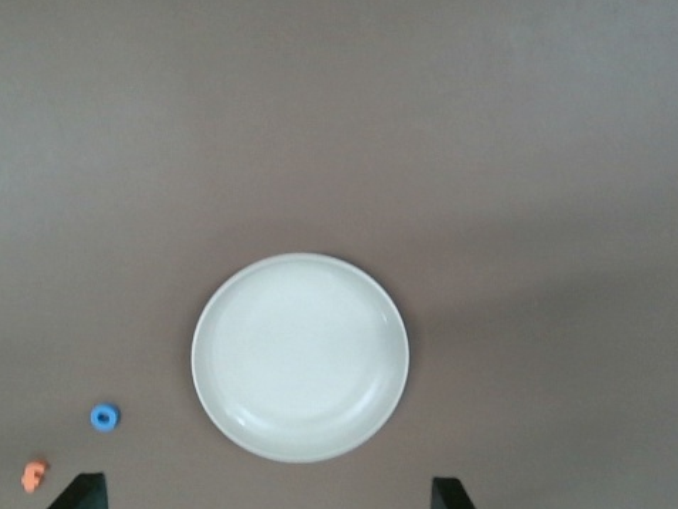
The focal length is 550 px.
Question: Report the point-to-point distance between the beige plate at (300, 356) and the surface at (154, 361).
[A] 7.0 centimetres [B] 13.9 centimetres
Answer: B

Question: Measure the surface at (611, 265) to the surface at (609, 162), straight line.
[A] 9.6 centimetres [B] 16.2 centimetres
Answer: A

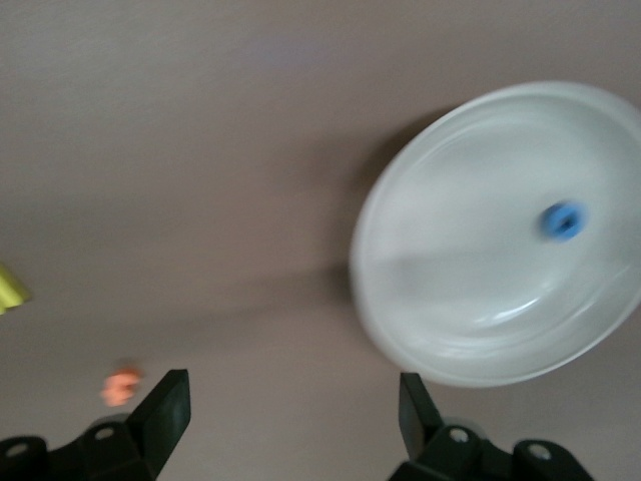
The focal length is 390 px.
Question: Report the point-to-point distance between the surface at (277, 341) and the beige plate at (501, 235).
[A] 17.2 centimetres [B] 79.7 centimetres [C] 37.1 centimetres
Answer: A

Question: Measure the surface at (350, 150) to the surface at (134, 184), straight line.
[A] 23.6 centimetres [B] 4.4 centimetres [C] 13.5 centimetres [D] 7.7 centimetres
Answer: C

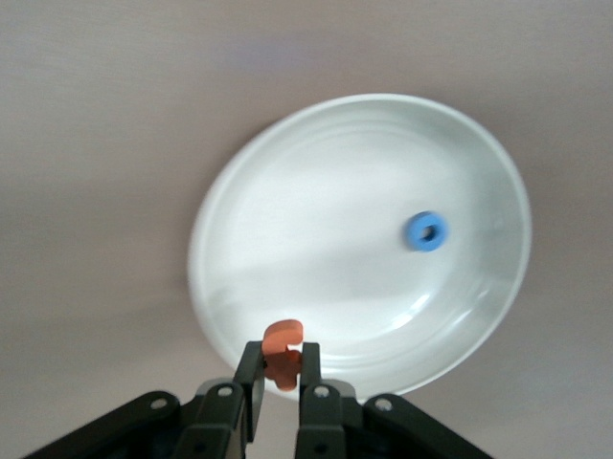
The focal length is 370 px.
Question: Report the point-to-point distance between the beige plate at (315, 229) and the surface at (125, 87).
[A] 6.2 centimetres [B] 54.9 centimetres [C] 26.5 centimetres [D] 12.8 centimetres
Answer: D

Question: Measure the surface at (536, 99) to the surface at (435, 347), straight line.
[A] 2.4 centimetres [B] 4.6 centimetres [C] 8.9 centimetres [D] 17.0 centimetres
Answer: D

